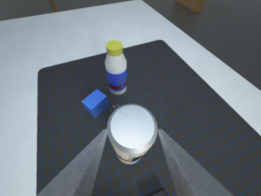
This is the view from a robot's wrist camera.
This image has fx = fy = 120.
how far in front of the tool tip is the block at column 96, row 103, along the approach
roughly 13.8 cm
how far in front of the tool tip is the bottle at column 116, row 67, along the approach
roughly 14.1 cm
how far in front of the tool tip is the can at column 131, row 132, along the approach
roughly 1.3 cm
